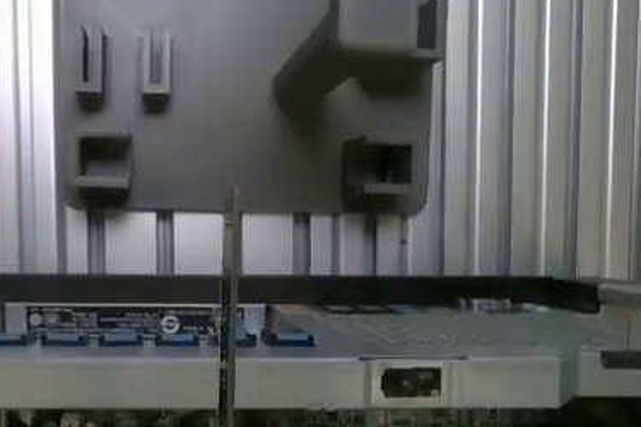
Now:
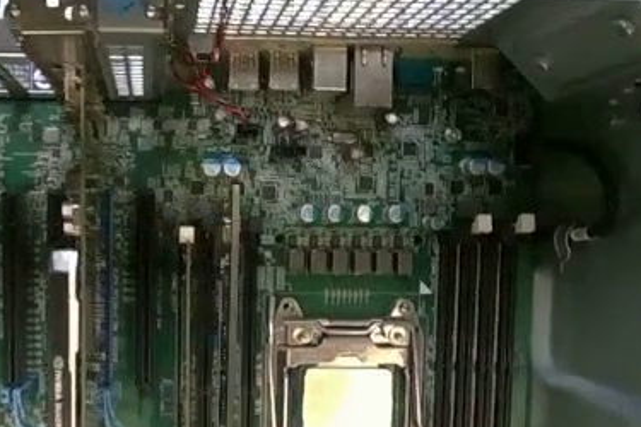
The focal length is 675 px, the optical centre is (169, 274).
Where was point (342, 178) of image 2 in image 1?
[420, 412]
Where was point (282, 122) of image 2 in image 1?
hidden
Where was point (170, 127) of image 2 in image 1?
hidden
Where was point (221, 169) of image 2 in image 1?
hidden
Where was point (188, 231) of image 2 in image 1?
out of view
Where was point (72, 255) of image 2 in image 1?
out of view
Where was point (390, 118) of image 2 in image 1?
hidden
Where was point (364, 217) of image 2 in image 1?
out of view
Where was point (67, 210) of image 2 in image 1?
out of view
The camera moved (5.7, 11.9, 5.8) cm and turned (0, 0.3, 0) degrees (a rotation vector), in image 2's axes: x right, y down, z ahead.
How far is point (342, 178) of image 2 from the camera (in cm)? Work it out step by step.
Match in image 1: (420, 412)
Lens distortion: small
Without the rotation = (420, 412) rotated by (0, -0.3, 0) degrees = (416, 412)
Disparity in y = 412 − 178 = 234 px
Pixels from centre = 412 − 274 = 138 px
Depth = (focal length × move down − pixels from centre × move ahead) / disparity = (675 × 11.9 − 138 × 5.8) / 234 = (8032.5 − 800.4) / 234 = 7232.1 / 234 = 30.9 cm
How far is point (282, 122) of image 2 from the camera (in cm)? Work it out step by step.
Match in image 1: hidden, so can't triangulate
Depth by eye ≈ 30.2 cm
